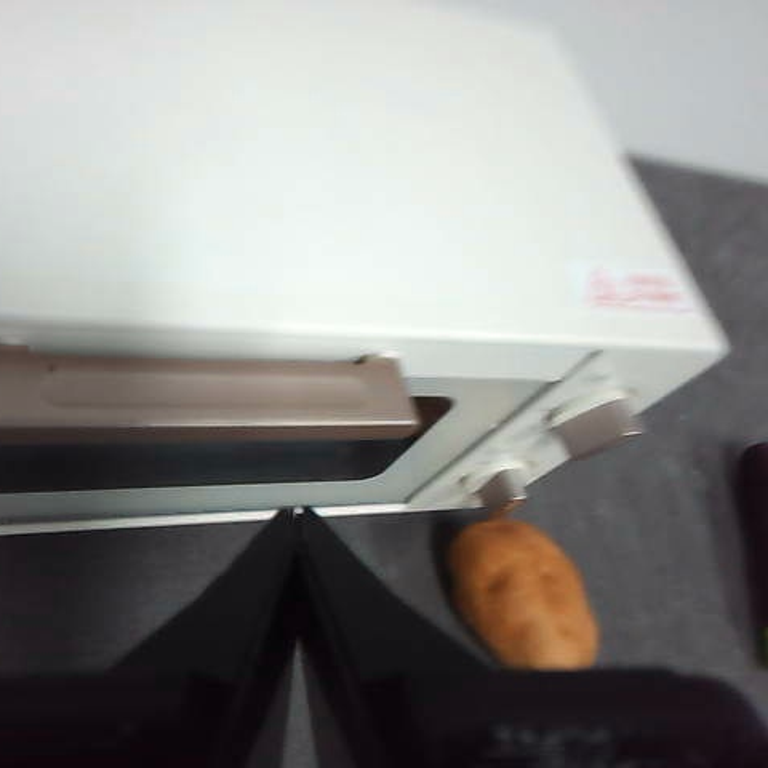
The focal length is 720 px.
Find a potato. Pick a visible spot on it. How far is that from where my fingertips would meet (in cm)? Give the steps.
Where the fingertips would meet: at (301, 559), depth ≈ 12.3 cm
Potato: at (519, 591), depth ≈ 38.1 cm
Forward = object depth - fingertip depth = 38.1 - 12.3 = 25.8 cm
Right of the fingertips ≈ 11.6 cm
Down from the fingertips ≈ 7.8 cm
Total distance = √(forward² + right² + down²) = √(25.8² + 11.6² + 7.8²) = 29.3 cm
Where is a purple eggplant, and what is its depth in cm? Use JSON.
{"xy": [765, 464], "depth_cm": 53.2}
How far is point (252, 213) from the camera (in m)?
0.24
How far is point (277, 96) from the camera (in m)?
0.28
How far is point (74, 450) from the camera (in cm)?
27.8
